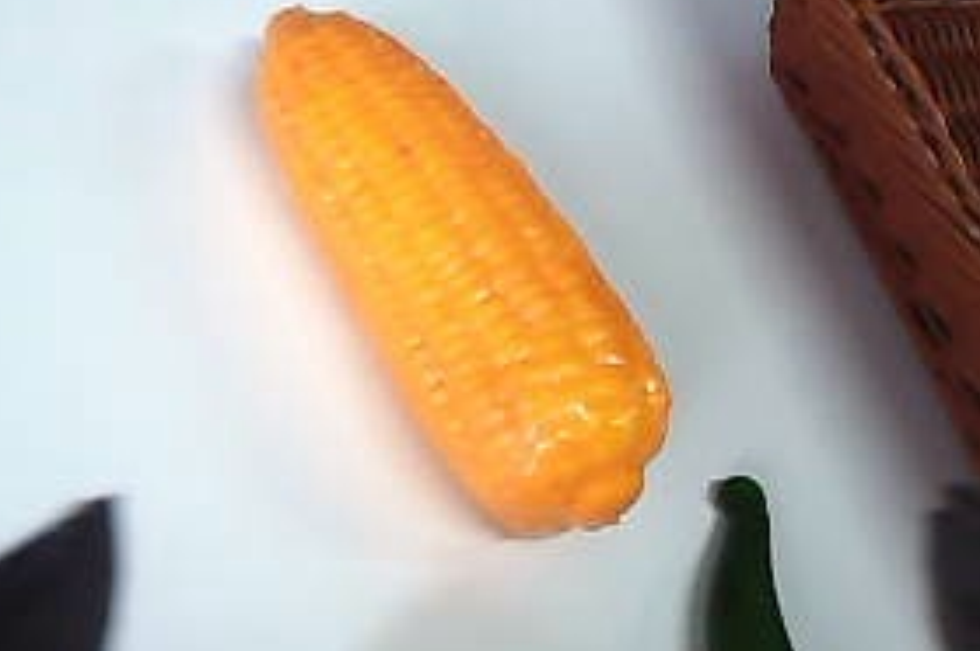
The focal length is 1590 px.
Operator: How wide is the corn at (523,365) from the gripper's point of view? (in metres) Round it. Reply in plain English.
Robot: The corn at (523,365) is roughly 0.05 m across.
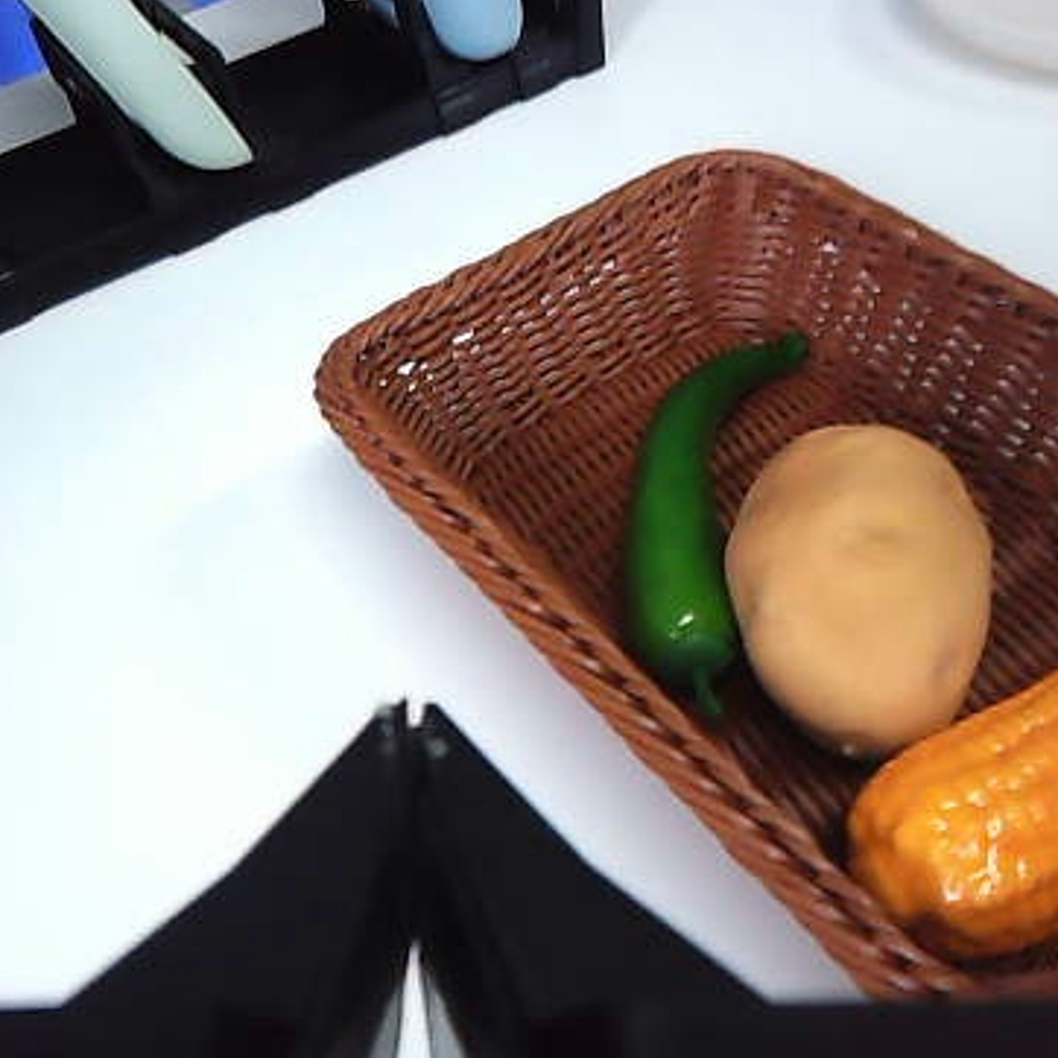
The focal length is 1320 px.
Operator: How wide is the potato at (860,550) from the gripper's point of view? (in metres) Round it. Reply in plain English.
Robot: The potato at (860,550) is roughly 0.06 m across.
